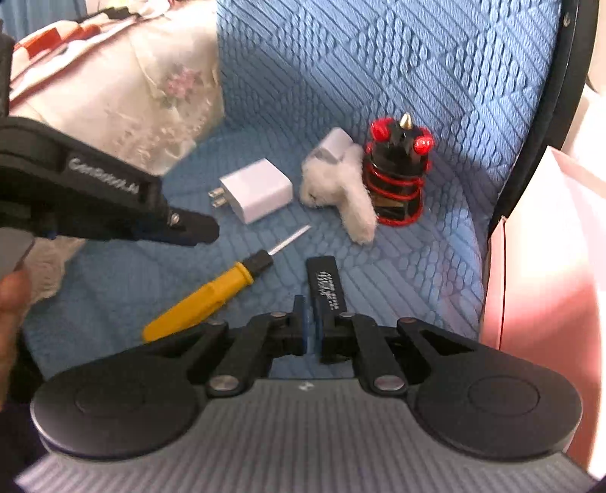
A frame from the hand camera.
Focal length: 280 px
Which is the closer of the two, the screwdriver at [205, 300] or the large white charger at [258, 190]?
Pretty sure it's the screwdriver.
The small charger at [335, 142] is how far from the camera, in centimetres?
The depth is 27.5 centimetres.
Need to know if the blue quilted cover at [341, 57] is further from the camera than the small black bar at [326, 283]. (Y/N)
Y.
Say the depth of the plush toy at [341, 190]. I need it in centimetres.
Depth: 24.2 centimetres.
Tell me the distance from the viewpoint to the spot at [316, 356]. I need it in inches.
That's 7.0 inches.
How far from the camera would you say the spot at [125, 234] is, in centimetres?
Roughly 11.1 centimetres from the viewpoint.
